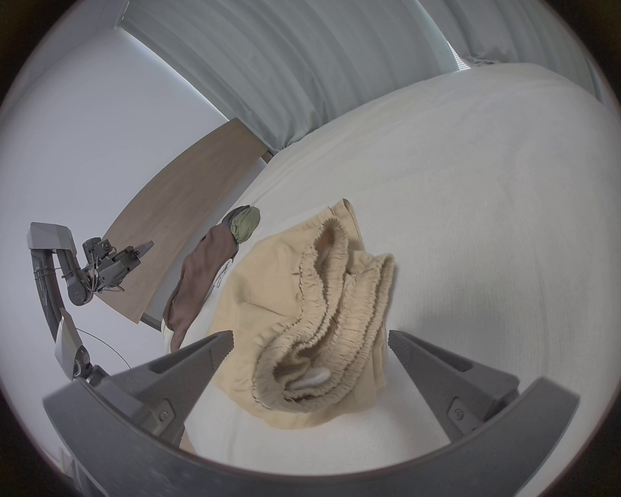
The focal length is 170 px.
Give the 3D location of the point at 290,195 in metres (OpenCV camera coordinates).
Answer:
(-0.050, -0.143, 0.433)

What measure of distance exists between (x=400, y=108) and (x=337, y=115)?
0.698m

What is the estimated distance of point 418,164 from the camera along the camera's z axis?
0.198 metres

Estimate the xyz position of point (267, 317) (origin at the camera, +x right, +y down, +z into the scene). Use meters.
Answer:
(-0.042, 0.068, 0.159)

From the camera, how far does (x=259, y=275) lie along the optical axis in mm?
224

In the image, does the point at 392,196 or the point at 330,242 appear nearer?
the point at 330,242

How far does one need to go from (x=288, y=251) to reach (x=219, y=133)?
1.299 m

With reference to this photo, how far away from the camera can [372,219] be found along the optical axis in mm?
197

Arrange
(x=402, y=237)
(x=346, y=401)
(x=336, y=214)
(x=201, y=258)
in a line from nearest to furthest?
(x=346, y=401) < (x=402, y=237) < (x=336, y=214) < (x=201, y=258)

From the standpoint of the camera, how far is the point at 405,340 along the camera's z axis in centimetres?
7.1

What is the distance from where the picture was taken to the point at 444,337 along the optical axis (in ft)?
0.286

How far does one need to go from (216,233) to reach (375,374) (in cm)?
57.5

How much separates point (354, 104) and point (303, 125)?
1.266ft

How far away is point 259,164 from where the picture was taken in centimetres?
123.1

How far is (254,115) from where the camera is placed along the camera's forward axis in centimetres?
105.7

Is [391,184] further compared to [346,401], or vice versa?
[391,184]

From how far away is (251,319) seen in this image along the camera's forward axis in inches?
6.42

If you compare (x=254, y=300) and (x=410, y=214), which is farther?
(x=254, y=300)

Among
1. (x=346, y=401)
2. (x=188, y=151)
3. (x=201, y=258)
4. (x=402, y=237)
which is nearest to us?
(x=346, y=401)

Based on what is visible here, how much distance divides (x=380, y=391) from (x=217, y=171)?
1.253m

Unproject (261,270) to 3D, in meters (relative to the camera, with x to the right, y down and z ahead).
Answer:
(-0.068, 0.029, 0.231)

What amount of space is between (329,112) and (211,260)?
1.139m

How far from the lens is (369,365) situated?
0.345ft
